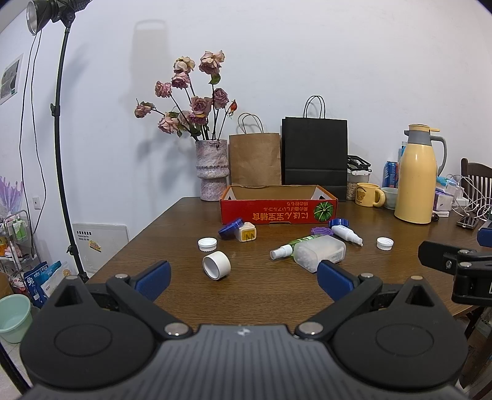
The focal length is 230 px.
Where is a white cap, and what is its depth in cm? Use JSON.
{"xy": [284, 250], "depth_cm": 43.1}
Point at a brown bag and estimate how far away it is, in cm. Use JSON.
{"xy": [253, 153], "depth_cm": 89.8}
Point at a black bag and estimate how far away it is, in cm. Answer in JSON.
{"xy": [315, 152], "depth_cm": 83.4}
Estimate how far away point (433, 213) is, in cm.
60.7
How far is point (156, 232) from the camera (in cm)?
58.7
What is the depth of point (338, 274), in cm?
11.0
